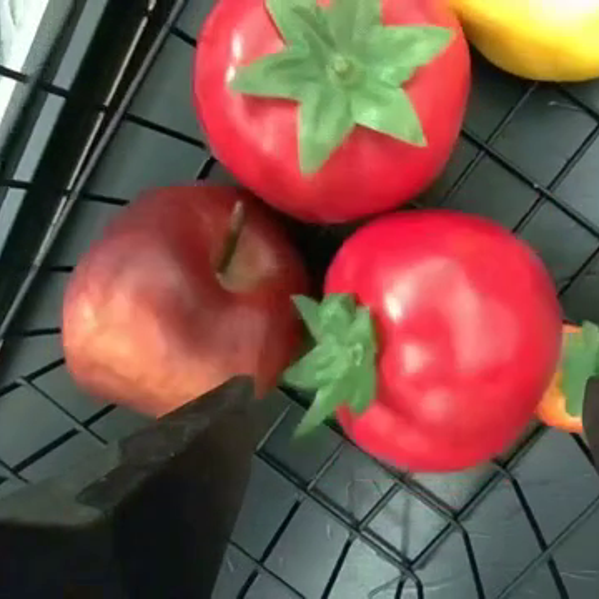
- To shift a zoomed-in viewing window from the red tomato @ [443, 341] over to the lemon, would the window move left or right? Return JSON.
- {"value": "right"}
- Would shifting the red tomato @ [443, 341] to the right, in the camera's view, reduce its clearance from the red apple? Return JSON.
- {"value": "no"}
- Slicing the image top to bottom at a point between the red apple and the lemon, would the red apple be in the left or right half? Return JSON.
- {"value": "left"}
